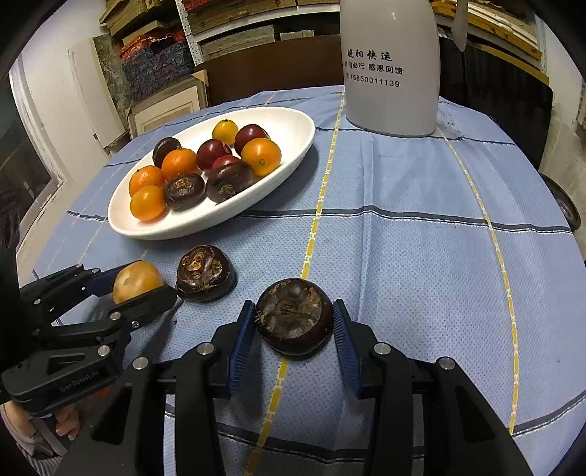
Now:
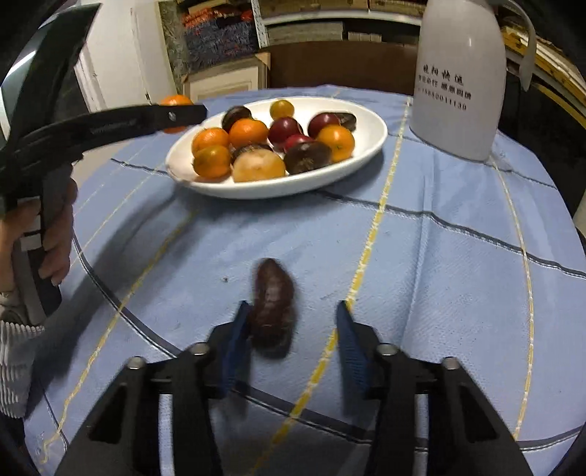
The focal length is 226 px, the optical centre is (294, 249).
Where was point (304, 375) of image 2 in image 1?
[263, 403]
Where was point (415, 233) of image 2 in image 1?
[356, 233]
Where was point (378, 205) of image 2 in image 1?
[314, 212]
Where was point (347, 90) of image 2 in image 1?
[281, 93]
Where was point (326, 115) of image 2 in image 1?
[250, 128]
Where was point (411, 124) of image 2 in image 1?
[347, 114]
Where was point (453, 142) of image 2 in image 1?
[392, 123]
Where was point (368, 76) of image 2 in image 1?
[306, 72]
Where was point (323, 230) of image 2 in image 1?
[259, 252]
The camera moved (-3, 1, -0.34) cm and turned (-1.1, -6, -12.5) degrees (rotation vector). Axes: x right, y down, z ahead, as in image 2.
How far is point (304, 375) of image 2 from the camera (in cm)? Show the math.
Match in image 1: (263, 403)
Lens distortion: too large to triangulate
Estimated depth: about 10.8 cm
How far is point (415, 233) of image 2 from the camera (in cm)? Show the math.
Match in image 1: (356, 233)
Lens distortion: too large to triangulate
Estimated depth: about 15.7 cm
